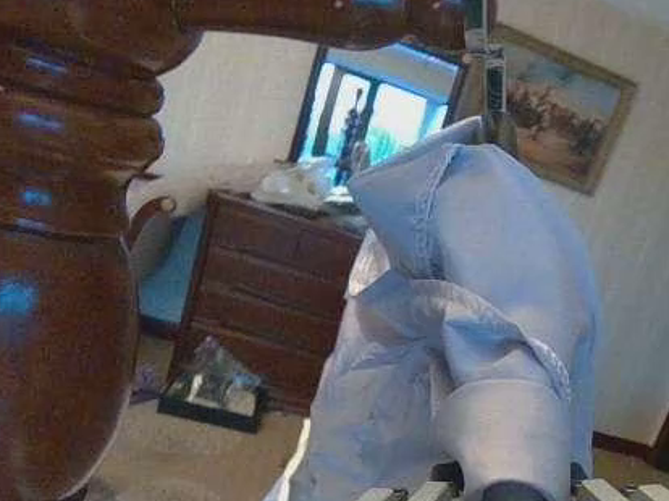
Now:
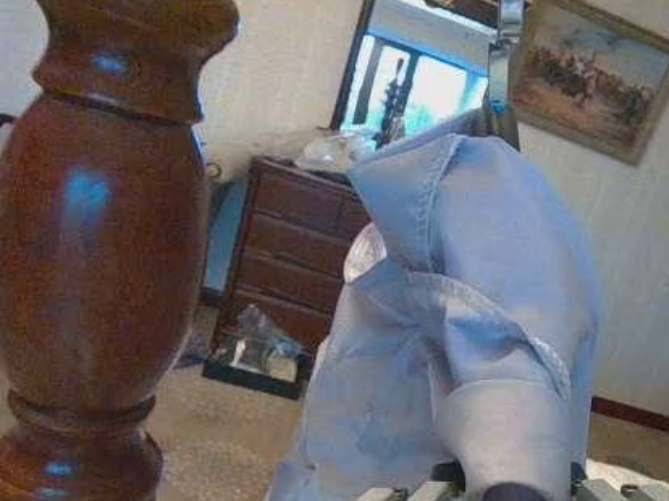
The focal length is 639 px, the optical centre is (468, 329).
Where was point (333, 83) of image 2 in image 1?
[291, 114]
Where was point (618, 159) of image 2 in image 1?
[572, 188]
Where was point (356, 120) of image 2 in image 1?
[315, 151]
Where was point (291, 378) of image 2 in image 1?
[250, 412]
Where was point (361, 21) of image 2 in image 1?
[319, 52]
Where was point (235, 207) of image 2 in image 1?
[190, 241]
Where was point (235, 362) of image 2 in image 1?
[191, 397]
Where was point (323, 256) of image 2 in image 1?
[282, 286]
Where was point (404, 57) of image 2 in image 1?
[364, 85]
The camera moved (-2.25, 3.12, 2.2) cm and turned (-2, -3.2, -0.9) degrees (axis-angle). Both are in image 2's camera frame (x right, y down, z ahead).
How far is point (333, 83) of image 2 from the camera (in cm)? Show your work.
Match in image 1: (291, 114)
Lens distortion: small
Corrected for the turn = (291, 114) rotated by (2, 3.2, 0.9) degrees = (330, 90)
Parallax in y = 90 - 83 = 7 px, too small to triangulate
Estimated depth ≈ 301.2 cm
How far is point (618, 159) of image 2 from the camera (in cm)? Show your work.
Match in image 1: (572, 188)
Lens distortion: small
Corrected for the turn = (572, 188) rotated by (2, 3.2, 0.9) degrees = (612, 165)
Parallax in x = 612 - 618 = -6 px, too small to triangulate
Estimated depth ≈ 330.3 cm
